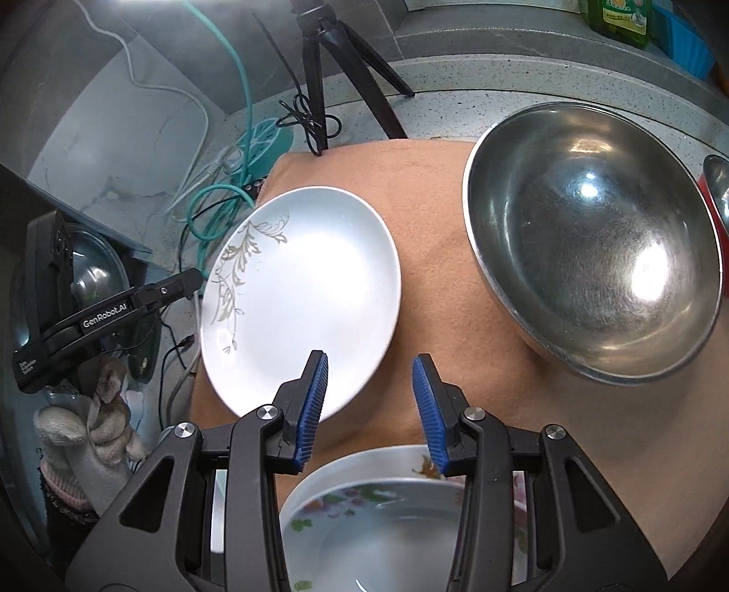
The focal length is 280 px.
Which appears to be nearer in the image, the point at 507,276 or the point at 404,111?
the point at 507,276

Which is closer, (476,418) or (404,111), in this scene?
(476,418)

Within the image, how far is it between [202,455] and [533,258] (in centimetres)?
15.6

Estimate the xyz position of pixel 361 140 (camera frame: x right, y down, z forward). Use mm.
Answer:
(-5, -175, 300)

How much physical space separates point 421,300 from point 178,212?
42.3 cm

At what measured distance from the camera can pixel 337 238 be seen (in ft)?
0.684

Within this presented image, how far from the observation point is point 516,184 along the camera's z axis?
121 millimetres

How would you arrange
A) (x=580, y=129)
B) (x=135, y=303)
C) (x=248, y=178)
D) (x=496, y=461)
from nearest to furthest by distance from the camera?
(x=496, y=461), (x=580, y=129), (x=135, y=303), (x=248, y=178)

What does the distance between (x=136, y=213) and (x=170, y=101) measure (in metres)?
0.202

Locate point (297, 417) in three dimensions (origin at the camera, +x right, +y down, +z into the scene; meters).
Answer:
(-0.021, 0.039, 0.076)

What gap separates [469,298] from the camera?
0.162m

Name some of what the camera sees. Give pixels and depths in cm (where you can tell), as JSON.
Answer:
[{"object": "large steel bowl", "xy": [592, 237], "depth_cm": 11.8}, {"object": "red bowl", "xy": [714, 191]}, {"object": "flowered plate", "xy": [387, 515], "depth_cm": 11.8}, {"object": "pot lid", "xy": [94, 278]}, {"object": "tan mat", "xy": [438, 205], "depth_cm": 19.1}]

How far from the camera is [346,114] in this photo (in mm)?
334

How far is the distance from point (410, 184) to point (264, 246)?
135mm

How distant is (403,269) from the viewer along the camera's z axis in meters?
0.186

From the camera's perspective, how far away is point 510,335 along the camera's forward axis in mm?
145

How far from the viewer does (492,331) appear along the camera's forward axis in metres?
0.150

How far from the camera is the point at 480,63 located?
0.221 m
